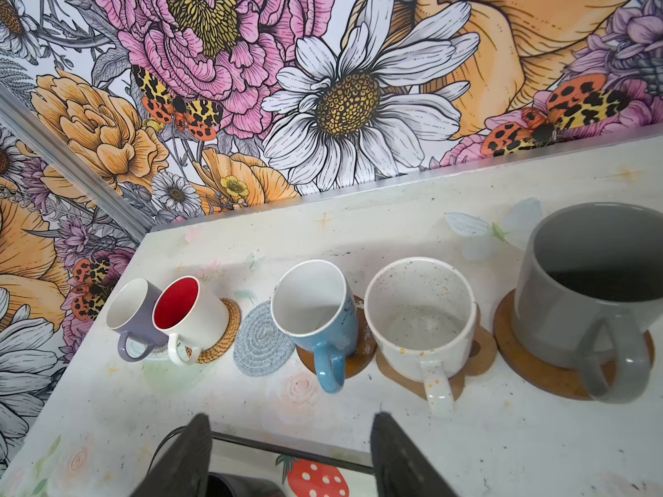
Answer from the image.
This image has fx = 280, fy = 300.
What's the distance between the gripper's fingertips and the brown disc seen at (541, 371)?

28.9 cm.

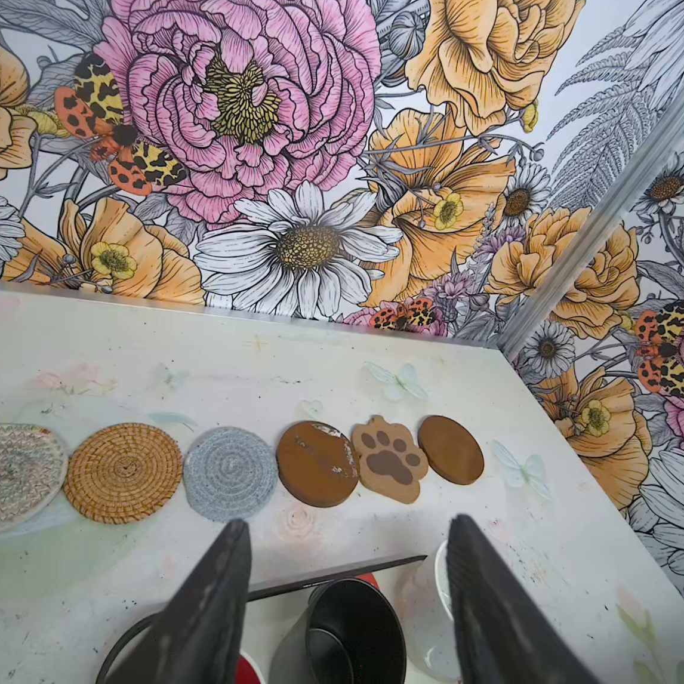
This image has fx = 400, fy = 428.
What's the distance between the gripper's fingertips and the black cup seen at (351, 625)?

32.6 cm.

